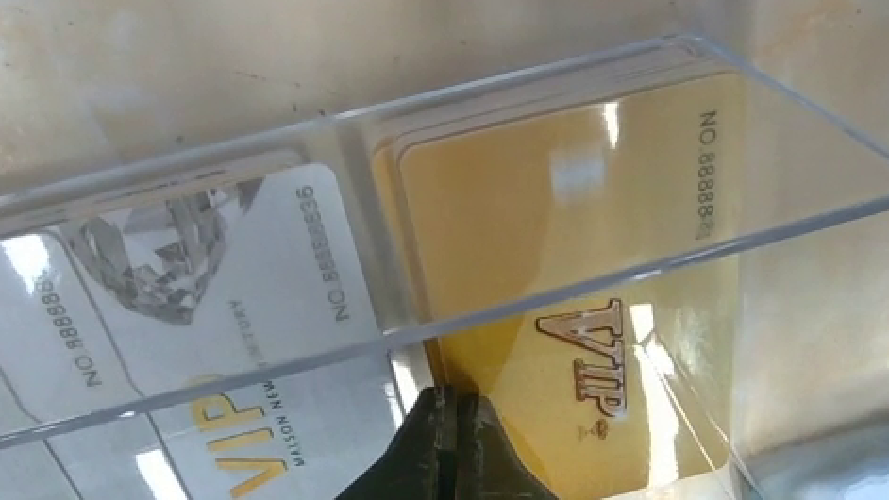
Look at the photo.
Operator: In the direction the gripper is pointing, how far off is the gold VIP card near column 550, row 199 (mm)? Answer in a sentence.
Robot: Counting only the direction the gripper points, the gold VIP card near column 550, row 199 is ahead of the jaw tips by 14 millimeters.
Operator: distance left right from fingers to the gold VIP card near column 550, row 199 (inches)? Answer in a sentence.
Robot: The side offset from the fingertips to the gold VIP card near column 550, row 199 works out to 0.6 inches to the right.
